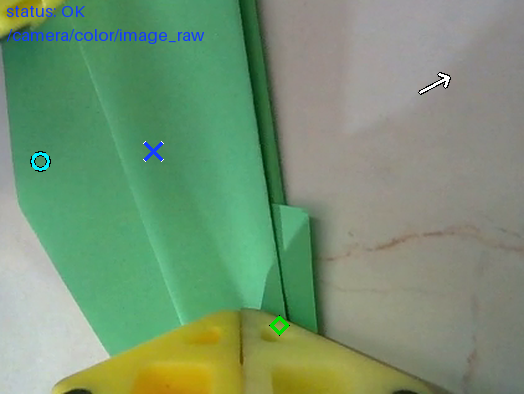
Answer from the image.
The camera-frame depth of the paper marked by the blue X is 0.104 metres.
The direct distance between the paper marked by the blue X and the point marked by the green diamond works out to 0.045 metres.
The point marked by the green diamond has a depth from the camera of 0.085 metres.
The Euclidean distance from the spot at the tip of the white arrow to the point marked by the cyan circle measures 0.113 metres.
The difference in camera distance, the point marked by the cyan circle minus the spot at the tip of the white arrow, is 0.068 metres.
